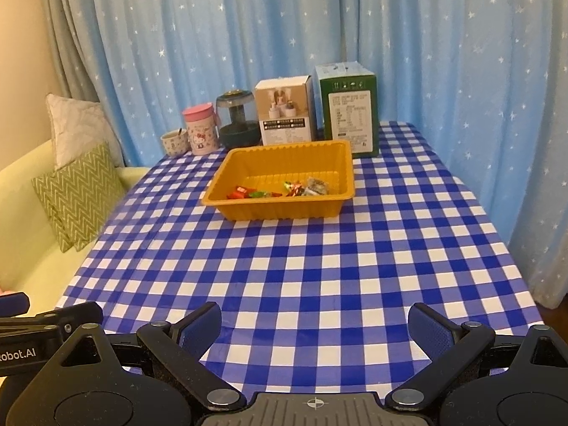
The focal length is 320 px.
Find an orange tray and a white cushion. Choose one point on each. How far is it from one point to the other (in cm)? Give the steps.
Orange tray: pixel (263, 168), depth ≈ 69.8 cm
White cushion: pixel (80, 126), depth ≈ 114.4 cm
Offset in the image plane ≈ 106.7 cm
Depth offset = 114.4 - 69.8 = 44.6 cm
Straight-line distance = sqrt(offset in the image plane^2 + depth offset^2) = sqrt(106.7^2 + 44.6^2) = 115.6 cm
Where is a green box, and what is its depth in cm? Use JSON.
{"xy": [347, 86], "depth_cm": 63.6}
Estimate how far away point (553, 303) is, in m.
1.095
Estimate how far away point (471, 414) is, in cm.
4.8
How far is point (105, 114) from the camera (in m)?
1.282
